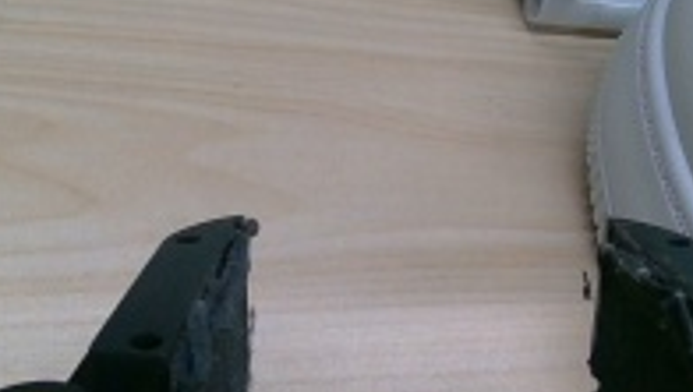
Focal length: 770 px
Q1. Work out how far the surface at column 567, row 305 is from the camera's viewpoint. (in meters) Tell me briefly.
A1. 0.158 m or so.

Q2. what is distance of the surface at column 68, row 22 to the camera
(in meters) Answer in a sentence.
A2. I'd estimate 0.191 m.

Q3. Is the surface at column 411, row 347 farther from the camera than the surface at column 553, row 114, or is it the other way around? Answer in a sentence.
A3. The surface at column 553, row 114 is farther.

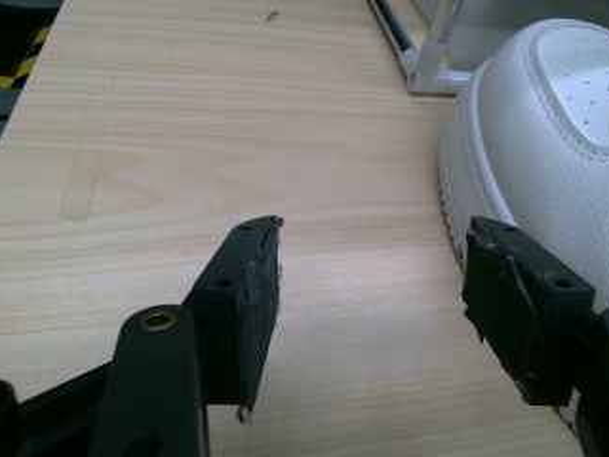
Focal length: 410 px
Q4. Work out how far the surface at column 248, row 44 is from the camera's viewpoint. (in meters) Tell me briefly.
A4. 0.226 m or so.

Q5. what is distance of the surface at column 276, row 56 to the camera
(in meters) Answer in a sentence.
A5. I'd estimate 0.222 m.

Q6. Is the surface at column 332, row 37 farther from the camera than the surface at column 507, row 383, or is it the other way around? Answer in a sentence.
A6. The surface at column 332, row 37 is farther.

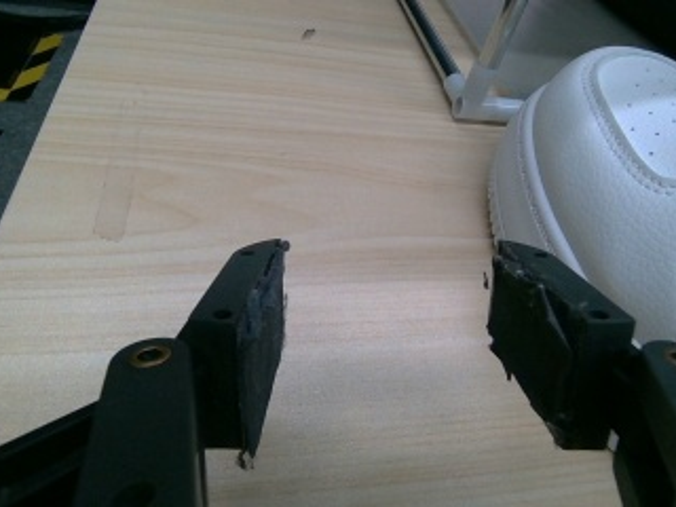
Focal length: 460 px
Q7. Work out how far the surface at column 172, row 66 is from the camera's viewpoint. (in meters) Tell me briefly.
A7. 0.216 m or so.

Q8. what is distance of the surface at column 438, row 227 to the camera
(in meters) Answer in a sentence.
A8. I'd estimate 0.175 m.

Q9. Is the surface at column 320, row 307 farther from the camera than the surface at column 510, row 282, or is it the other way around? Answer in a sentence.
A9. The surface at column 320, row 307 is farther.

